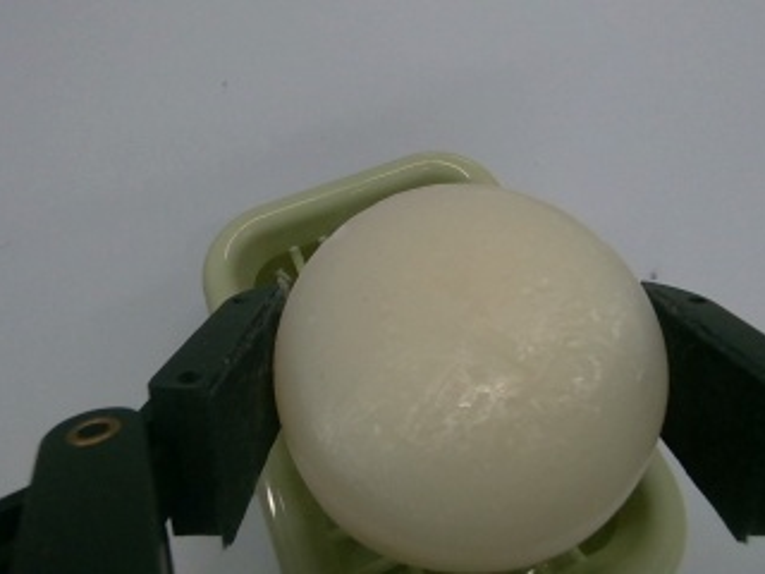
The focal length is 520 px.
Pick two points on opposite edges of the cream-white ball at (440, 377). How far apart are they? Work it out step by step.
Physical size ≈ 6.1 cm
Opposite edges: (276, 377), (665, 377)
Size in pixels = 665 - 276 = 389 px
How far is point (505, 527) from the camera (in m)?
0.07
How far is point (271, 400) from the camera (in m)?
0.09
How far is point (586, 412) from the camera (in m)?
0.07
